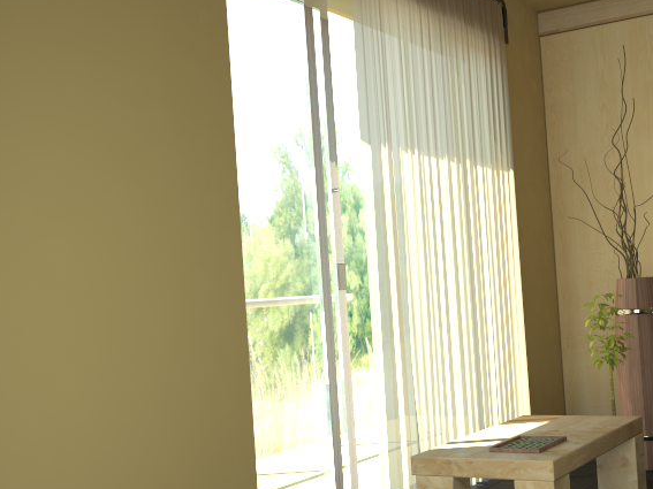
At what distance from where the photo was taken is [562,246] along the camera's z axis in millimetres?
6352

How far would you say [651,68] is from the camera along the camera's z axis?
6.09 metres

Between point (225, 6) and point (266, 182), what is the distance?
0.74 metres

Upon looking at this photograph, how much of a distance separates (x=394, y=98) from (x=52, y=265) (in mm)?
2200

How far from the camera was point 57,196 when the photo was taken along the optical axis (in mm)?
2834

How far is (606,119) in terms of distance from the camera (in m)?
6.22

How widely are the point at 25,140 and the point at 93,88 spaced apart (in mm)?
332

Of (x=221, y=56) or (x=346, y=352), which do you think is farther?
(x=346, y=352)

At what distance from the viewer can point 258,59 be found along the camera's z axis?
406 cm

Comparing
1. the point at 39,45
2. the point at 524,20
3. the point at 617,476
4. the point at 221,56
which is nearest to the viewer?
the point at 39,45

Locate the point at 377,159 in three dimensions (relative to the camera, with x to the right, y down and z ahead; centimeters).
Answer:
(22, -36, 441)

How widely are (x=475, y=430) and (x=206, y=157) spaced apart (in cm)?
231

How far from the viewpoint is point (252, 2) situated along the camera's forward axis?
13.3ft

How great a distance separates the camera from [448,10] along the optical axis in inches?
203

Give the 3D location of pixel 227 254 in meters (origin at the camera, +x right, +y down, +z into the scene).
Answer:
(-0.34, 0.04, 3.49)

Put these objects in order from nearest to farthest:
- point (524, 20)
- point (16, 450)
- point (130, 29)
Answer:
point (16, 450)
point (130, 29)
point (524, 20)

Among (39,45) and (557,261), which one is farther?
(557,261)

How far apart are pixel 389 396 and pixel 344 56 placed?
12.8 feet

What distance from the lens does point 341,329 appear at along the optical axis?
14.7ft

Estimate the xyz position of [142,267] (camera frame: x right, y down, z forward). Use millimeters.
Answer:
(-566, 71, 3112)

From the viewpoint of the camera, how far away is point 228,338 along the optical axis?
3.46m

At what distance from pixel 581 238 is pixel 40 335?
14.0 feet

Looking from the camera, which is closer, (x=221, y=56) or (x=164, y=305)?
(x=164, y=305)
